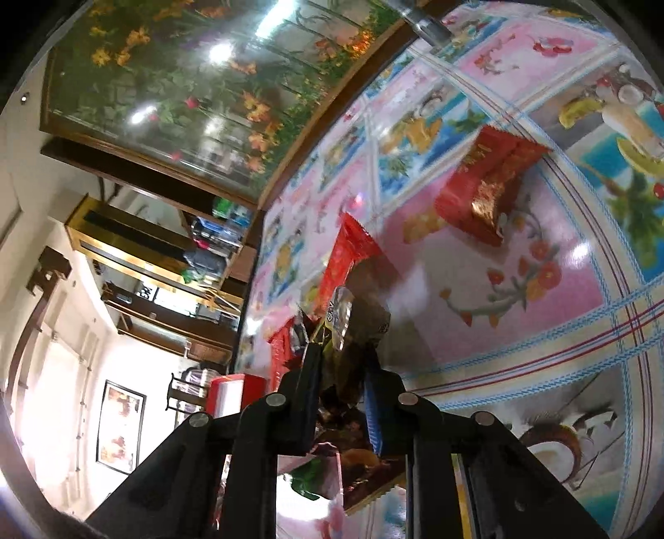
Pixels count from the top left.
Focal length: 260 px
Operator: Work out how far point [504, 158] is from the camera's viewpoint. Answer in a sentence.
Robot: Point [504, 158] is at a depth of 103 mm.
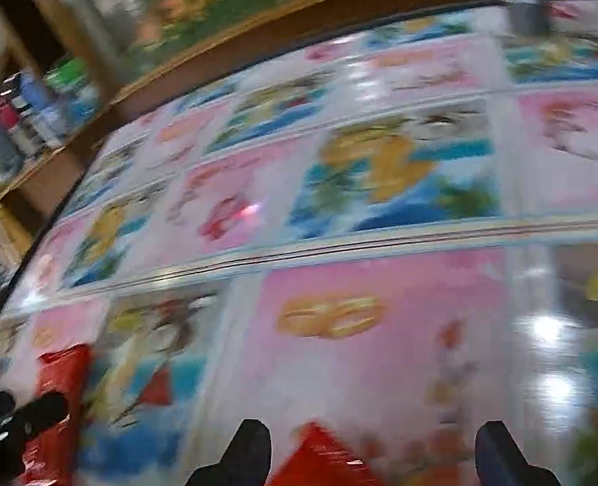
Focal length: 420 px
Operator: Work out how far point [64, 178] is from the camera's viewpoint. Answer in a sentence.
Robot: Point [64, 178] is at a depth of 1496 mm.
